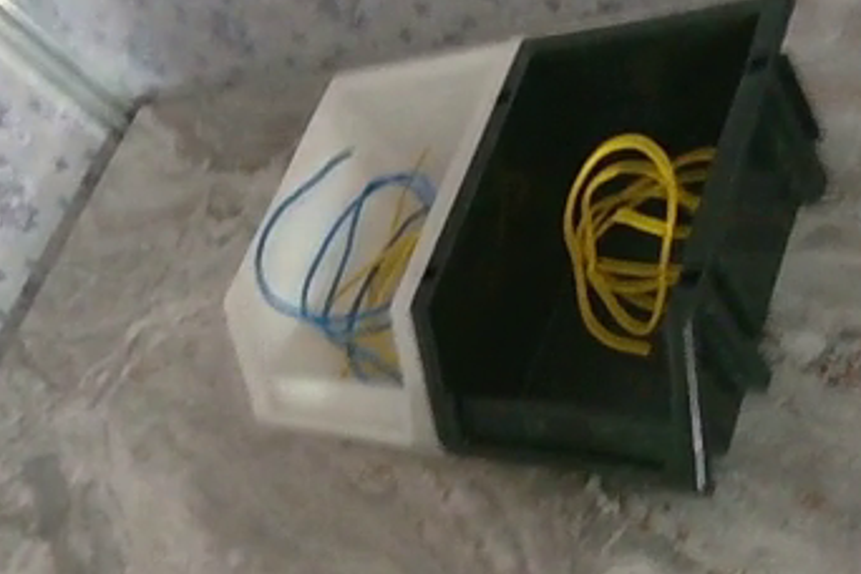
(1) Find the true width of the black bin @ 577,426. Write numbers in words.
Solution: thirteen centimetres
(2) distance from camera to the yellow coil? Write numbers in words.
Solution: forty-four centimetres
(3) Give the true size of the black bin @ 577,426 along its longest axis. Write numbers in words.
Solution: eighteen centimetres
(4) Distance from camera: which is greater, the black bin @ 577,426 or the white bin @ 303,373?
Solution: the white bin
